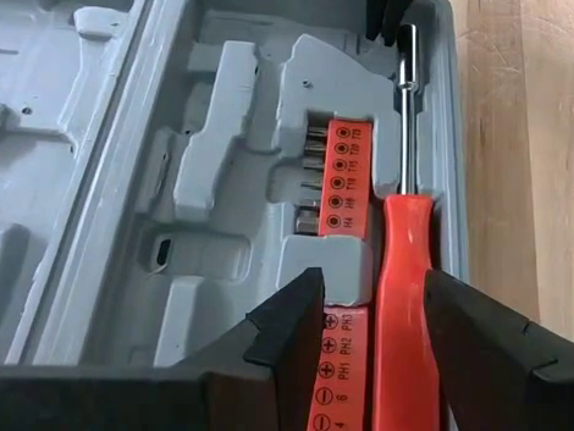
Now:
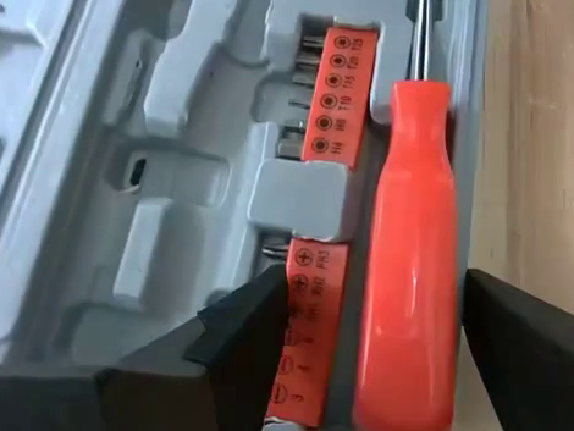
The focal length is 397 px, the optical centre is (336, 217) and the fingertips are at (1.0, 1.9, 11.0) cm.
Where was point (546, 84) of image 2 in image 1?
[496, 204]
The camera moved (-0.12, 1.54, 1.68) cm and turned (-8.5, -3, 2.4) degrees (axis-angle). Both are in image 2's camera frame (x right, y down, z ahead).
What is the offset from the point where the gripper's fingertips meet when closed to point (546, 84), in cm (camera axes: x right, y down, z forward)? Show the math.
Match in image 1: (496, 204)
Lens distortion: small
With the camera's turn undone = (496, 204) rotated by (8.5, 3, -2.4) degrees = (522, 136)
Shift in y = 136 − 84 = 52 px
Pixels from centre = 136 − 217 = -81 px
Depth = (focal length × move down − pixels from centre × move ahead) / shift = (397 × 1.54 − (-81) × 1.68) / 52 = (611.38 − (-136.08)) / 52 = 747.46 / 52 = 14.4 cm
Right of the camera = (x − centre x) × depth / focal length = (546 − 336) × 14.4 / 397 = 7.6 cm
Down from the camera = (y − centre y) × depth / focal length = (84 − 217) × 14.4 / 397 = -4.8 cm
From the fingertips = (right, down, depth) − fingertips = (7.6, -4.8, 14.4) − (1.0, 1.9, 11.0) = (6.6, -6.7, 3.4) cm
Would the fingertips close on that exact spot? no
